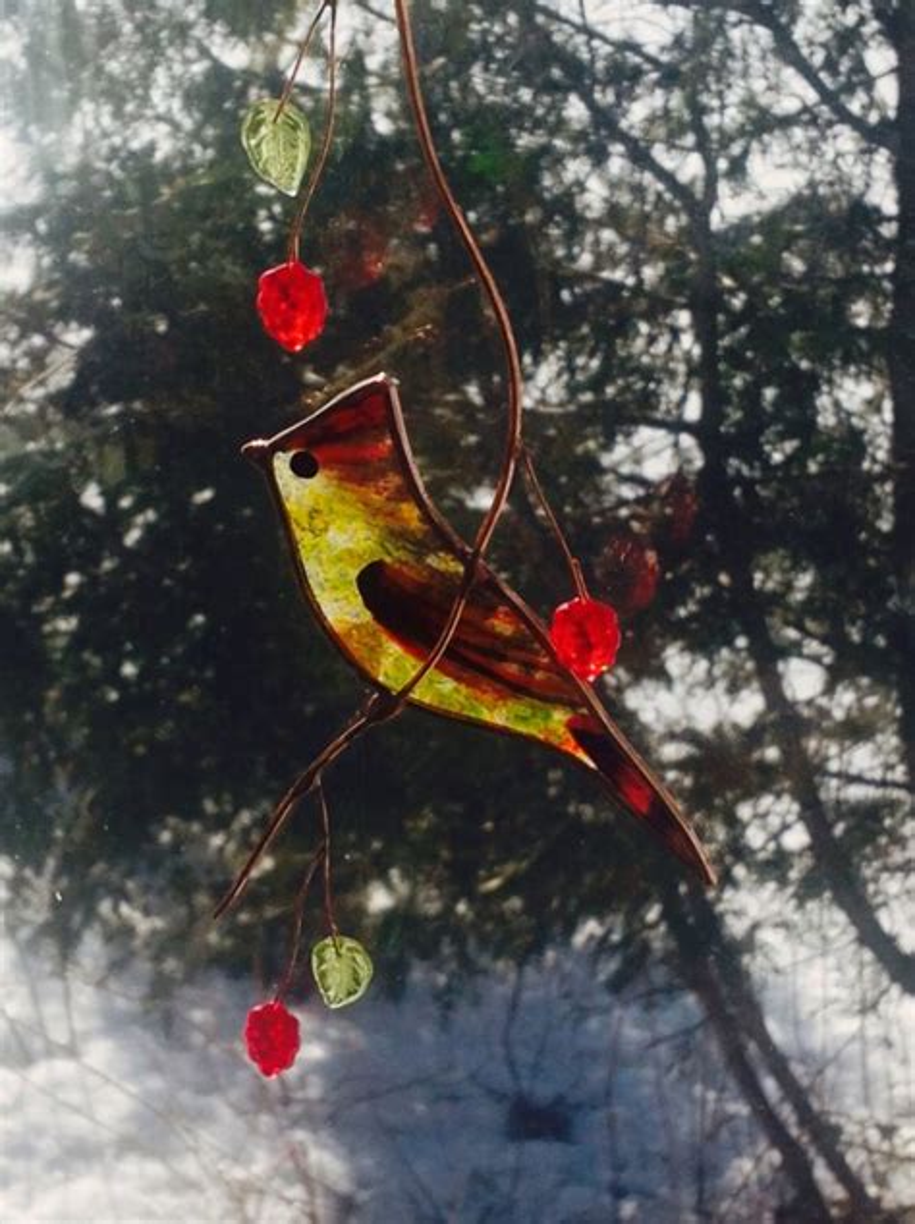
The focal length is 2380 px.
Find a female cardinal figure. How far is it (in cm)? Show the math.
Location: (417, 587)
Edge pixels: (282, 433), (707, 881)
Size in the image = sqrt((707 - 282)^2 + (881 - 433)^2) = 618 px
Real size ≈ 13.1 cm
Depth = focal length * real size / size in the image = 2380 * 13.1 / 618 = 50.4 cm
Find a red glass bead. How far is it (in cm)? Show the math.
Location: (292, 306)
Edge pixels: (284, 263), (298, 350)
Size in the image = sqrt((298 - 284)^2 + (350 - 263)^2) = 88 px
Real size ≈ 1.9 cm
Depth = focal length * real size / size in the image = 2380 * 1.9 / 88 = 51.4 cm
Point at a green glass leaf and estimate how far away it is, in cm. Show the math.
Location: (277, 143)
Edge pixels: (263, 99), (292, 194)
Size in the image = sqrt((292 - 263)^2 + (194 - 99)^2) = 99 px
Real size ≈ 2.2 cm
Depth = focal length * real size / size in the image = 2380 * 2.2 / 99 = 52.9 cm
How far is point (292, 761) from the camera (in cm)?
57.4
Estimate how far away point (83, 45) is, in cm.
58.8
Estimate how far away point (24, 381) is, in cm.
58.6
